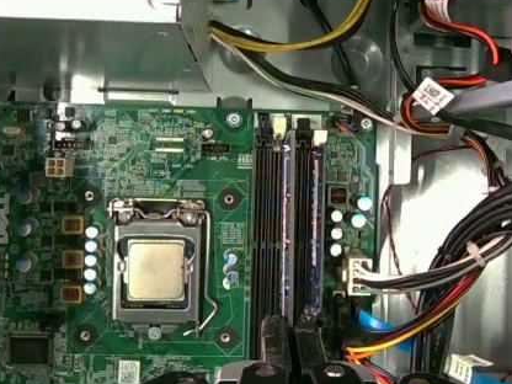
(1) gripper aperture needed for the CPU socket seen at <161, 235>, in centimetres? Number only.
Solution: 4.6
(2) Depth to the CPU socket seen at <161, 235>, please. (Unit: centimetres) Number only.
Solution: 25.9
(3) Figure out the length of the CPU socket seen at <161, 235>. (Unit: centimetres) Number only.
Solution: 6.6
